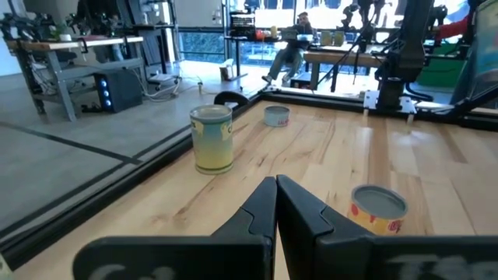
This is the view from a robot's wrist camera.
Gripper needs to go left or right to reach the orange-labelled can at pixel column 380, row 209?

right

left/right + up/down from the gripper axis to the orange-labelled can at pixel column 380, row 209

5.6 inches right, 4.8 inches down.

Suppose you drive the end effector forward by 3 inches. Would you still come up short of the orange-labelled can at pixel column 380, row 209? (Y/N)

Y.

